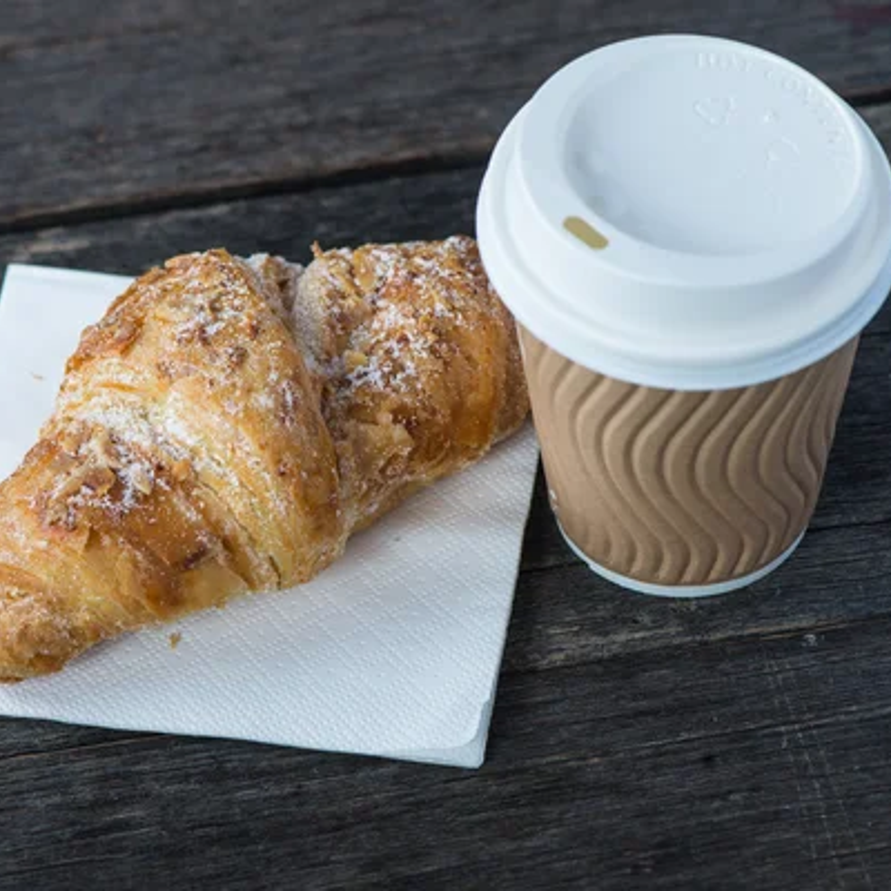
How far into the scene is the white paper napkin, counting from the camera? Roughly is fine. Say it as you would aloud. Answer: fifty-eight centimetres
Guess how far the paper coffee cup is from the lens. Roughly is fine. Say it as you would aloud. Answer: fifty centimetres
depth check: point (431, 212) beyond the croissant at pixel (232, 444)? Answer: yes
How far off is the croissant at pixel (232, 444) from the paper coffee cup at pixel (687, 299)? Roughly is fine. Say it as you would aloud. Answer: eleven centimetres
